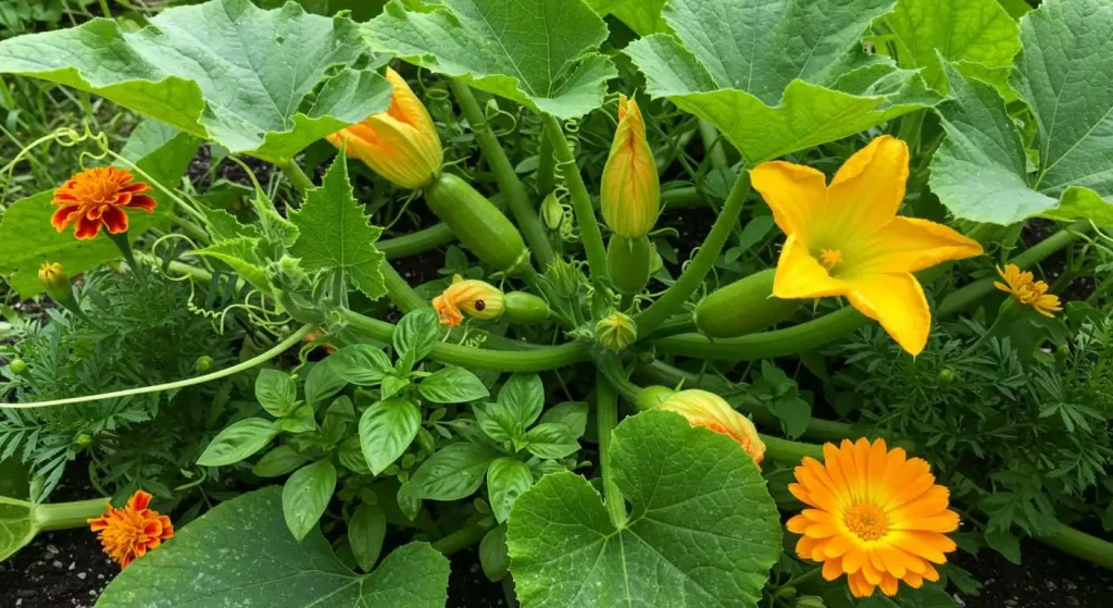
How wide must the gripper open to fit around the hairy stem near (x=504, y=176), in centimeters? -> I'd say 1.2 centimeters.
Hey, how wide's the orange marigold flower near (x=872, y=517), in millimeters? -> 69 millimeters wide.
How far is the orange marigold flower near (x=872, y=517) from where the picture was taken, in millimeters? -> 699 millimeters from the camera.
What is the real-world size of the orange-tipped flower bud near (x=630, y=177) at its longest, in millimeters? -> 68 millimeters end to end.
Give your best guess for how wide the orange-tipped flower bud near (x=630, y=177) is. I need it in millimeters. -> 26 millimeters, roughly.
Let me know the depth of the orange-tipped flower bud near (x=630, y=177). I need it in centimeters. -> The depth is 71.0 centimeters.
